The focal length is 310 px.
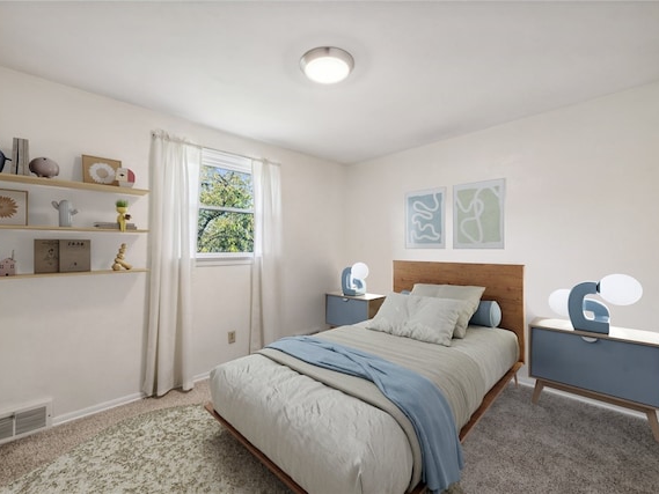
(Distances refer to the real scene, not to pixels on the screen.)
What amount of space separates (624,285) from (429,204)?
5.90 feet

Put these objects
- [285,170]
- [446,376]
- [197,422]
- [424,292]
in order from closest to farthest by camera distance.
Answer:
[446,376] → [197,422] → [424,292] → [285,170]

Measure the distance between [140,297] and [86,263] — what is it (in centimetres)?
52

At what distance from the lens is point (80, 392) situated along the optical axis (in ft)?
7.63

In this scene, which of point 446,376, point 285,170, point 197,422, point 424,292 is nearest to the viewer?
point 446,376

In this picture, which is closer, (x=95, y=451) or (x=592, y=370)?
(x=95, y=451)

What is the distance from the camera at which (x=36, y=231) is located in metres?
2.13

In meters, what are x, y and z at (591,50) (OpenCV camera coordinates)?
(1.60, -1.20, 1.97)

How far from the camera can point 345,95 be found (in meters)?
2.48

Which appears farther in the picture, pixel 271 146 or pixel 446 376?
pixel 271 146

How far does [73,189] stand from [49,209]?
0.72 ft

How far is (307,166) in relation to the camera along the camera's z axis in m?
4.03

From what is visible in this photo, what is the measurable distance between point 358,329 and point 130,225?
213 centimetres

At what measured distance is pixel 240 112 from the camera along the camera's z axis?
2.75 metres

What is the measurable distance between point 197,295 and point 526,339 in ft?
10.3

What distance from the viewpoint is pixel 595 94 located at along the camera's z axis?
2.53 metres

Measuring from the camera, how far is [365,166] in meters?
4.32

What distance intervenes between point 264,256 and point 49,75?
2.25 metres

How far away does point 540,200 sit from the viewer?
9.45 feet

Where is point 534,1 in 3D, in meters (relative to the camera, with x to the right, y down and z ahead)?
(1.01, -1.21, 1.58)

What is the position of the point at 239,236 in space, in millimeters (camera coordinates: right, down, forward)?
(-1020, -115, 3450)

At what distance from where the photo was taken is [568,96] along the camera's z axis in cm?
256

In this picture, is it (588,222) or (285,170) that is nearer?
(588,222)
